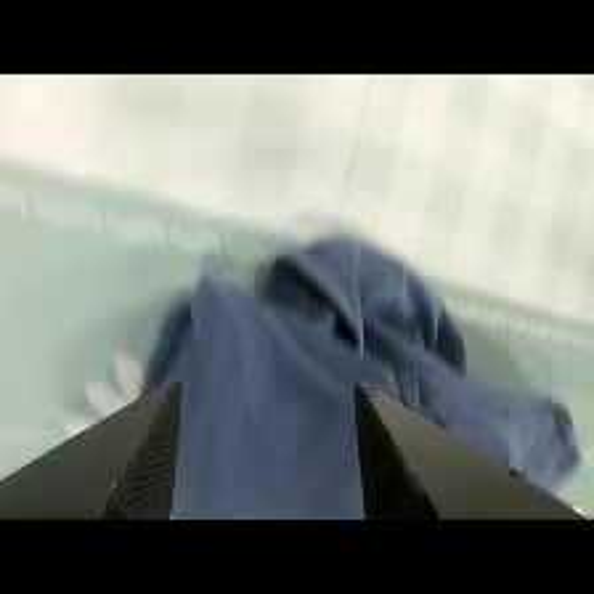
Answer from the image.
**If I'm looking through this camera, how far away is the spot at column 168, row 338, in cm? Leave out the unit.**
32.9

**Who is nearer to the camera, the spot at column 38, row 436 or the spot at column 513, row 118?**
spot at column 38, row 436

**Please report the distance between the lens and the spot at column 197, row 436. Report lengths in cm. Leave out the unit.**
34.4

**Straight-line distance, the spot at column 59, row 184 to the spot at column 168, row 338, in cm? Leave out the unit.**
9.3

**I want to know how far the spot at column 171, row 178 is from the camera. Report lengths in cm. Leave out the unit.**
32.2

**From the camera, how far is the spot at column 59, row 184, in cm? Leave out the unit.**
29.0

